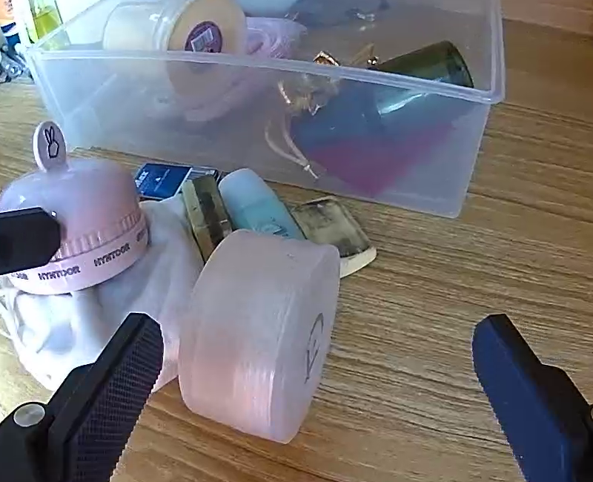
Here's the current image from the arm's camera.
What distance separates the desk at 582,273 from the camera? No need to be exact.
about 18cm
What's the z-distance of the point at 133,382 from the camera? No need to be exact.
about 9cm
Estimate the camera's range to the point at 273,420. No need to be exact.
about 12cm
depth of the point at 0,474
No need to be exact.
about 6cm
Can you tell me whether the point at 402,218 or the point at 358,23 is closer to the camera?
the point at 402,218
